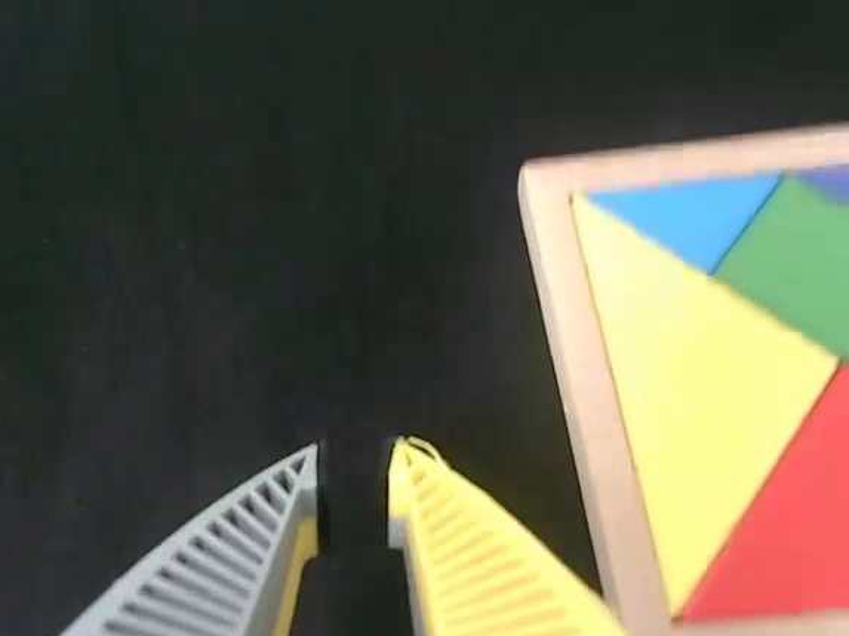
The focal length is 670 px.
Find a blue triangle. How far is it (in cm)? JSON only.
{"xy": [695, 218], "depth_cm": 16.4}
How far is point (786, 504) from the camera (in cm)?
14.3
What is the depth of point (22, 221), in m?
0.170
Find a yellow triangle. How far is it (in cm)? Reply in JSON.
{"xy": [719, 381], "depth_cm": 15.3}
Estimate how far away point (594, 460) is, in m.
0.148
